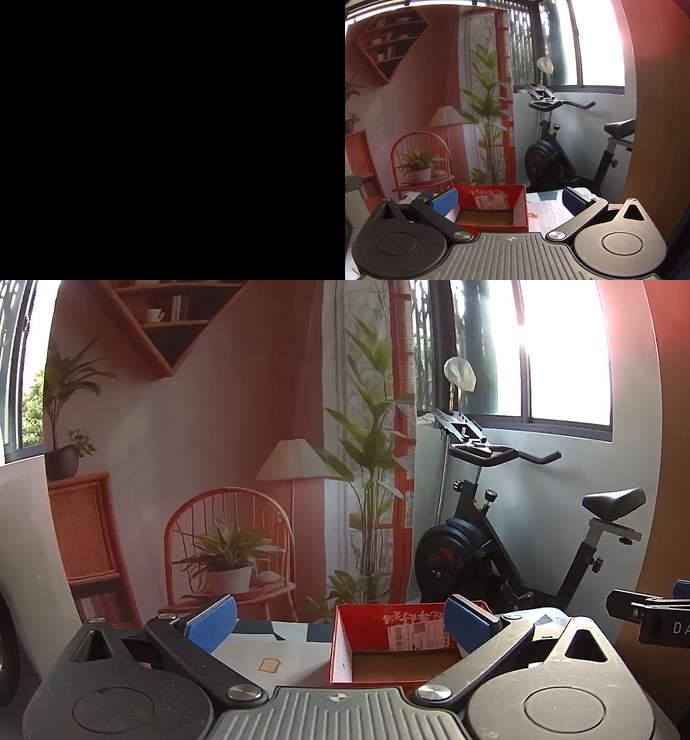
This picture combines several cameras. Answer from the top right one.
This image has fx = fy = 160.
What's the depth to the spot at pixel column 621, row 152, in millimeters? ~973 millimeters
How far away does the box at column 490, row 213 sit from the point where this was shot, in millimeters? ~630 millimeters
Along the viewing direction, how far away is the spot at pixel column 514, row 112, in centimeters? ~155.5 centimeters
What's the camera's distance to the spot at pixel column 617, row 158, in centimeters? ~100.6 centimeters
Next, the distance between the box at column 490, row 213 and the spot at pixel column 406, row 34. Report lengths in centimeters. ~115.4 centimeters
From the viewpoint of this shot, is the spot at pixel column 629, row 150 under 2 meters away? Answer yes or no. yes
